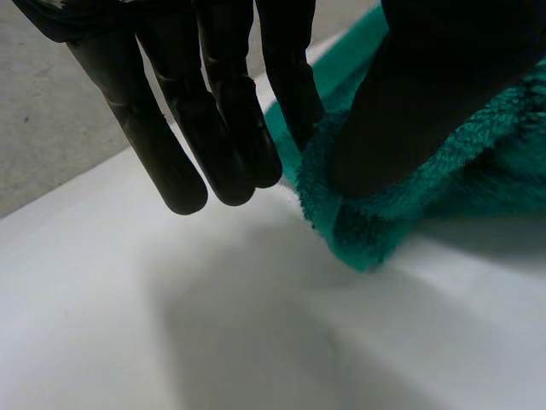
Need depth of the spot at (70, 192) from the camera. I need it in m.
0.450m
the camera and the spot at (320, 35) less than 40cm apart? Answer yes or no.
No
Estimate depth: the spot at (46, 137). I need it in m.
0.484m
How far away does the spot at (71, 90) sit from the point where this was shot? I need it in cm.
48.6cm
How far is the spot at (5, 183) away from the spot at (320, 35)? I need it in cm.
62.4cm
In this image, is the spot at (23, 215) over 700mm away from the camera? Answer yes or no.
No
